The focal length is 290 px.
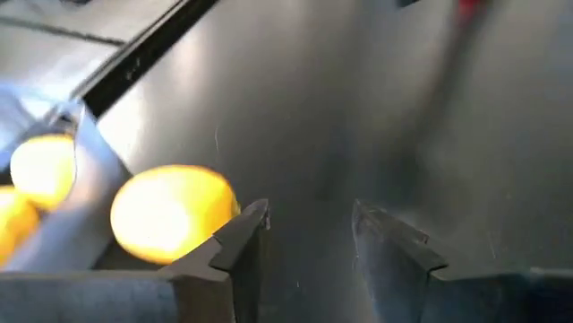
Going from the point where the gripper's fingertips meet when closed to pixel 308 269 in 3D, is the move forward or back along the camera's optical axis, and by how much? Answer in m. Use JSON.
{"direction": "forward", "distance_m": 0.064}

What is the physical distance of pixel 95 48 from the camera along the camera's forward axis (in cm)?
196.3

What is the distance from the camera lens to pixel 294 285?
169 millimetres

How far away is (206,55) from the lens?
318 millimetres

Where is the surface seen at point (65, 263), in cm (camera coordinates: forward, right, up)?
(18.1, -14.0, -6.2)

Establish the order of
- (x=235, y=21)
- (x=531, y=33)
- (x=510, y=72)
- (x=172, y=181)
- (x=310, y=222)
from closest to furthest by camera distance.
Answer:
(x=172, y=181) < (x=310, y=222) < (x=510, y=72) < (x=531, y=33) < (x=235, y=21)

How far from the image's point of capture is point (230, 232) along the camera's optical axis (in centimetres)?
7.6

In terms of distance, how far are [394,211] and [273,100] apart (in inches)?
5.57

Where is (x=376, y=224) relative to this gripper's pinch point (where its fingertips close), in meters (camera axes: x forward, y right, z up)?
(-0.027, 0.015, 0.002)

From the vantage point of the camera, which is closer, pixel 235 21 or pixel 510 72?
pixel 510 72

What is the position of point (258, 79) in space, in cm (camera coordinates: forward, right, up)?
(28.4, -3.0, 8.3)

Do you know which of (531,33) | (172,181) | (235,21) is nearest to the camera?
(172,181)

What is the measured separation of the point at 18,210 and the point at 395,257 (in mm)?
227

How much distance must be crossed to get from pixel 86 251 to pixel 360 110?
0.23 meters

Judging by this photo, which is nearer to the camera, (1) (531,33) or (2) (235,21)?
(1) (531,33)

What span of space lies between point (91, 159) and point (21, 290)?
168 millimetres

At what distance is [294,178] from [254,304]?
0.441 ft

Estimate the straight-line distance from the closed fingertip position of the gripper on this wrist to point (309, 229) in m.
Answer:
0.08

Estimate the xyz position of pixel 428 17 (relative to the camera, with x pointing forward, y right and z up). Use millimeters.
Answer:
(312, 152, 159)

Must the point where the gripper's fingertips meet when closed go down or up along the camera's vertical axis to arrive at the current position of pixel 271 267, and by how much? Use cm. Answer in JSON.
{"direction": "down", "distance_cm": 4.4}

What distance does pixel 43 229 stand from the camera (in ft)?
0.52

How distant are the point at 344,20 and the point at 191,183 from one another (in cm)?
26.6

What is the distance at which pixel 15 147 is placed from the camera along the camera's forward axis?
0.24 metres

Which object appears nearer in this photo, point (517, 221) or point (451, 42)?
point (517, 221)

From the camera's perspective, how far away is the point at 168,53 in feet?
1.08

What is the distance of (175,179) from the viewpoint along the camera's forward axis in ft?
0.54

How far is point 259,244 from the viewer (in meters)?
0.08
